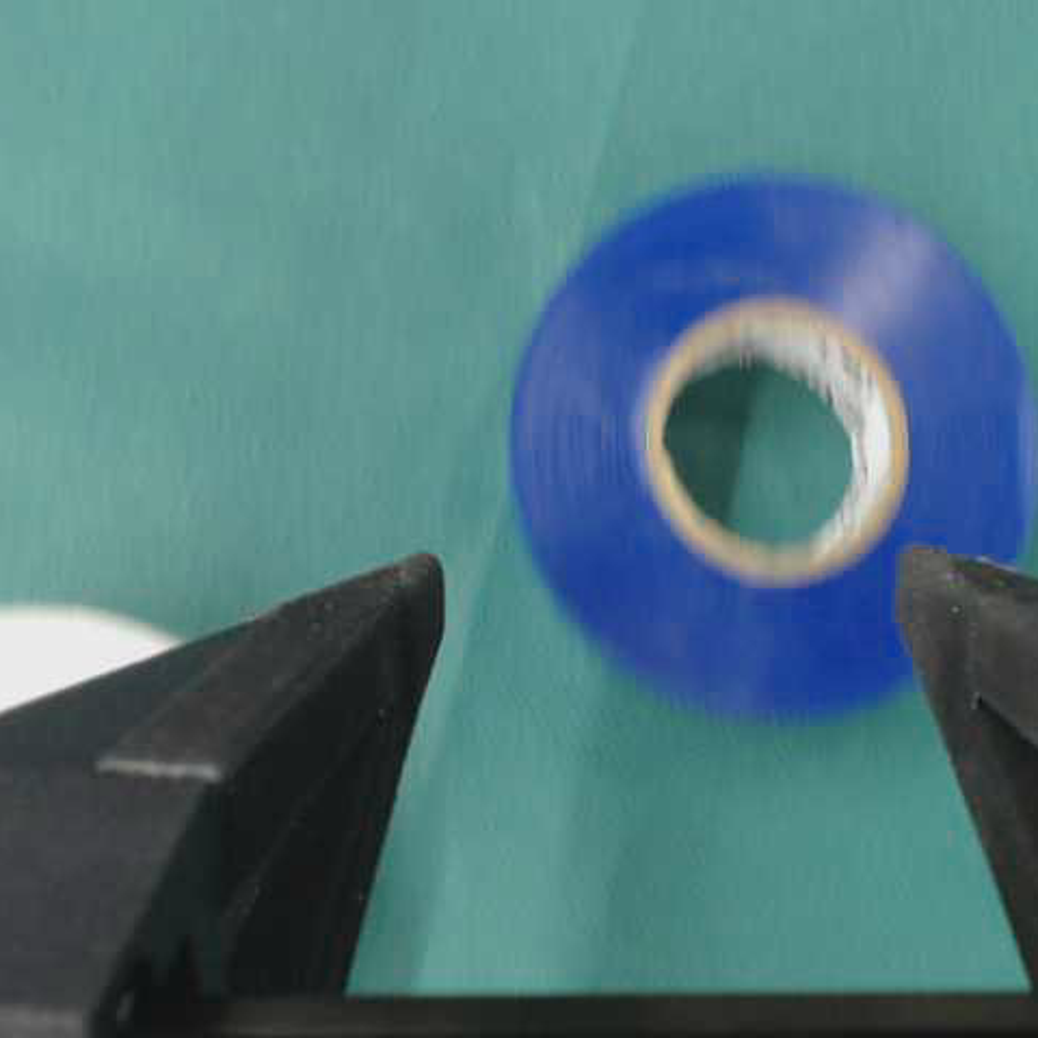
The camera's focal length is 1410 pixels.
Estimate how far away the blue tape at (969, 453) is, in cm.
20.3
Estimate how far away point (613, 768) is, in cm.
20.7
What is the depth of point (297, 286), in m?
0.21
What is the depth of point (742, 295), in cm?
19.8
